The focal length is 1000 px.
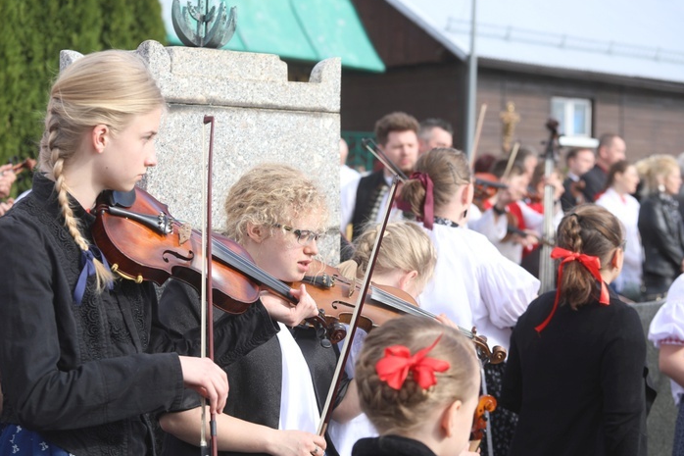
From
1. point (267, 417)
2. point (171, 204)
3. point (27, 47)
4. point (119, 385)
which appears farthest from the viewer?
point (27, 47)

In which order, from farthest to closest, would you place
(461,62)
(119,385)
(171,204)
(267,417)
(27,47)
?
(461,62), (27,47), (171,204), (267,417), (119,385)

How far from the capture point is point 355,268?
11.9ft

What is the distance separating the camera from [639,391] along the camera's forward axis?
11.9 ft

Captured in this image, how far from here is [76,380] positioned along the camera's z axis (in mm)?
2264

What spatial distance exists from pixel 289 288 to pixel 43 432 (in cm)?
87

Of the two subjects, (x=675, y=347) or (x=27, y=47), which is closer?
(x=675, y=347)

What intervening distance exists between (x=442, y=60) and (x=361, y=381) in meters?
16.1

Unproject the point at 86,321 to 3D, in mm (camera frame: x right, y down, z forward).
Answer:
(-606, 221, 2387)

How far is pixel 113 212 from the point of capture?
8.24ft

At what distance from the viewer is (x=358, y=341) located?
3672 mm

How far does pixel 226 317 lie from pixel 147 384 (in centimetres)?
51

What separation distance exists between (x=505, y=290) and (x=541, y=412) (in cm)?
78

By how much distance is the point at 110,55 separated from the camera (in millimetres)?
2513

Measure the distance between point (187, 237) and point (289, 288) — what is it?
420 mm

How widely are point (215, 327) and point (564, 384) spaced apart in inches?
61.3

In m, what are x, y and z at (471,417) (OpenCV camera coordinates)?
(0.30, 0.44, 2.35)

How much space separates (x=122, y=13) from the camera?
8.29 metres

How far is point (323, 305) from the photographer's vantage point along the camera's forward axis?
3.14 meters

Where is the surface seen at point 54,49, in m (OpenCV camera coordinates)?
(-2.28, -1.41, 7.97)

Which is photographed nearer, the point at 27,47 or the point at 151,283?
the point at 151,283

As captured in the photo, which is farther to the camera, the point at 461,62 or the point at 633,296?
the point at 461,62

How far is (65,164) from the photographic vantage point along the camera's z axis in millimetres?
2471
